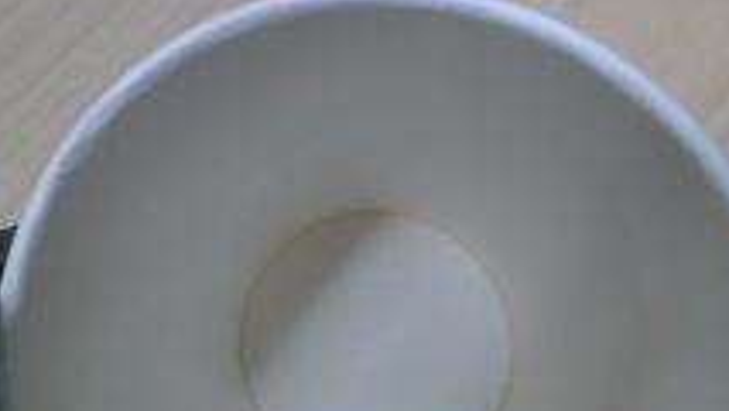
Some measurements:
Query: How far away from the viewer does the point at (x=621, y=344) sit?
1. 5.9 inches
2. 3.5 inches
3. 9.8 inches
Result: 2
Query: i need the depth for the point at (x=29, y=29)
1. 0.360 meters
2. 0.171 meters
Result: 2
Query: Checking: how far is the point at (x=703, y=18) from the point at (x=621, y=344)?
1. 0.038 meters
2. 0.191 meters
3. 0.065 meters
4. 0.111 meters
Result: 4
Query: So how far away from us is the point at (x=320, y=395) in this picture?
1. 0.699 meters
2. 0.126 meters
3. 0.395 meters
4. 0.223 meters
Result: 2
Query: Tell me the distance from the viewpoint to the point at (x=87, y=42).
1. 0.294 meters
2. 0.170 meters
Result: 2
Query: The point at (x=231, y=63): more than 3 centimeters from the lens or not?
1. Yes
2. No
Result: 1
